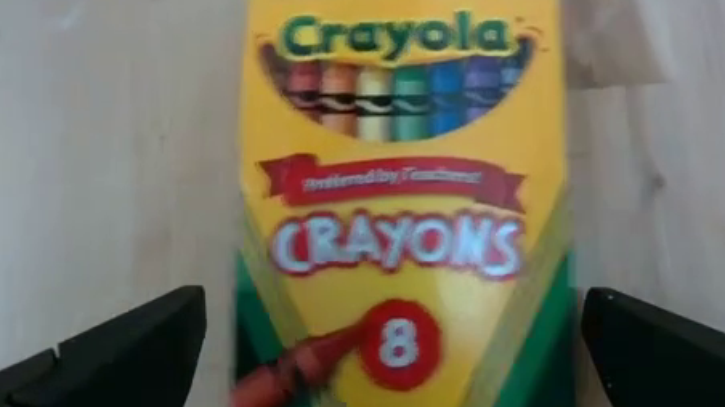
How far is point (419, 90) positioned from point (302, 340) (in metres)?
0.06

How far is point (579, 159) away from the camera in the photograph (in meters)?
0.12

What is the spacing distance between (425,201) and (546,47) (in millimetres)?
43

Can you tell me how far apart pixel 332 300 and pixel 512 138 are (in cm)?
5.0

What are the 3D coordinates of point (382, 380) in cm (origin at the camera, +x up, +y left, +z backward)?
(-3.4, -0.4, -10.0)

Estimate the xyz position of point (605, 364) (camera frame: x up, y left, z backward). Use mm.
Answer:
(-31, -46, -99)

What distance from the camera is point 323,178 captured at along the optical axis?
109 mm

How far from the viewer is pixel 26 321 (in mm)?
120

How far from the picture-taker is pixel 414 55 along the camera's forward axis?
0.11 meters

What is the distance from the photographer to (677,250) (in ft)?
0.38

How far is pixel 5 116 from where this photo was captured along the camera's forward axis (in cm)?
12.9

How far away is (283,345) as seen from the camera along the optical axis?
0.10m

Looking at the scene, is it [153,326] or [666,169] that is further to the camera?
[666,169]

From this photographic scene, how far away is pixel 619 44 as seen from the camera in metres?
0.12

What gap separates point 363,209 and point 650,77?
0.07m

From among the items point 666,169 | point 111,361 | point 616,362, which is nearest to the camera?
point 111,361

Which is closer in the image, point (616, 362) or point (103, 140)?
point (616, 362)

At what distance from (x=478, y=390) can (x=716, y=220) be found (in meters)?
0.07

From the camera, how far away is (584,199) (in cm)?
11.9

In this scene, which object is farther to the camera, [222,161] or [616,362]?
[222,161]

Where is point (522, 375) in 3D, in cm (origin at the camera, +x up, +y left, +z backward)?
(-3.3, -3.0, -10.0)

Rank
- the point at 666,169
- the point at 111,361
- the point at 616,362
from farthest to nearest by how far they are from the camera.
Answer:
the point at 666,169 → the point at 616,362 → the point at 111,361

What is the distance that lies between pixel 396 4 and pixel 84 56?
80mm
